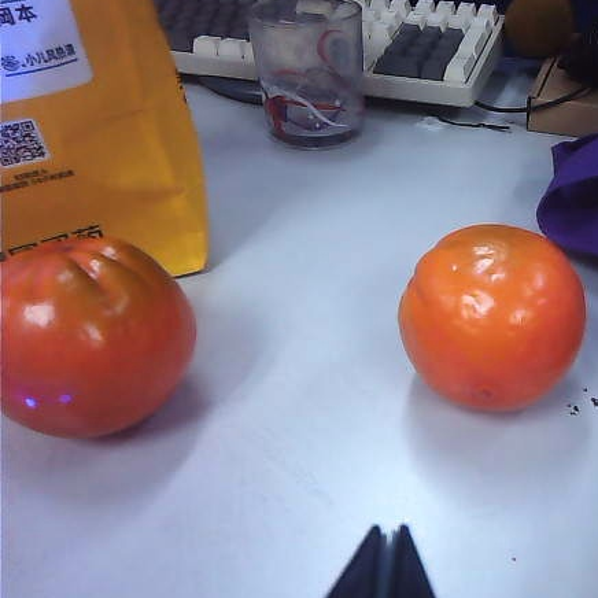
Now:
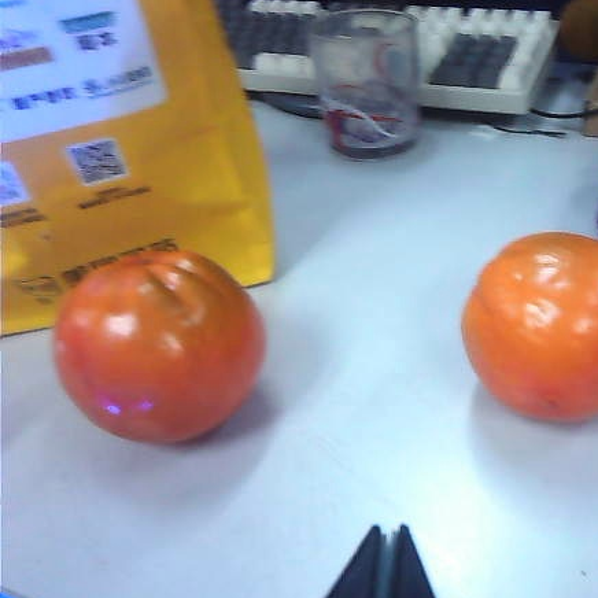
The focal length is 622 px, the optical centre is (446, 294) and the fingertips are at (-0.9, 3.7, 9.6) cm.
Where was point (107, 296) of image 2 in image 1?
[23, 285]
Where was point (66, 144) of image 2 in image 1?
out of view
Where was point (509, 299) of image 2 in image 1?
[446, 290]
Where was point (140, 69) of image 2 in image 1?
[62, 46]
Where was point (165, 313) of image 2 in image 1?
[86, 302]
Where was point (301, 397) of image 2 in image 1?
[234, 389]
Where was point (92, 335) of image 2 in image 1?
[7, 325]
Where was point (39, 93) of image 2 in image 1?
out of view
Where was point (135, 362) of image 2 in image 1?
[52, 354]
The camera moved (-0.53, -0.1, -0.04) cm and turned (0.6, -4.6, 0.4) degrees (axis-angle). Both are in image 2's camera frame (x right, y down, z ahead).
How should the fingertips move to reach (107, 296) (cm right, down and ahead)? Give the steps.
Same point in image 1: (23, 285)
Lens distortion: small
Corrected for the turn = (23, 285) rotated by (-0.6, 4.6, -0.4) degrees = (92, 294)
Shift in x = 92 - 107 = -15 px
Pixels from centre = 92 - 446 = -354 px
Depth = (focal length × move right - pixels from centre × move ahead) / shift = (622 × (-0.53) - (-354) × (-0.04)) / (-15) = (-329.66 - 14.16) / (-15) = -343.82 / (-15) = 22.9 cm
Right of the camera = (x - centre x) × depth / focal length = (107 - 446) × 22.9 / 622 = -12.5 cm
Down from the camera = (y - centre y) × depth / focal length = (296 - 294) × 22.9 / 622 = 0.1 cm
Offset = (right, down, depth) - fingertips = (-12.5, 0.1, 22.9) - (-0.9, 3.7, 9.6) = (-11.6, -3.6, 13.3) cm
Between the fingers? no
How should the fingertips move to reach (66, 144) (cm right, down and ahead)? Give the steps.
Same point in image 1: out of view, so can't triangulate
Depth ≈ 26.2 cm
Right of the camera = (x - centre x) × depth / focal length = (66 - 446) × 26.2 / 622 = -16.0 cm
Down from the camera = (y - centre y) × depth / focal length = (144 - 294) × 26.2 / 622 = -6.3 cm
Offset = (right, down, depth) - fingertips = (-16.0, -6.3, 26.2) - (-0.9, 3.7, 9.6) = (-15.1, -10.0, 16.6) cm
Between the fingers? no
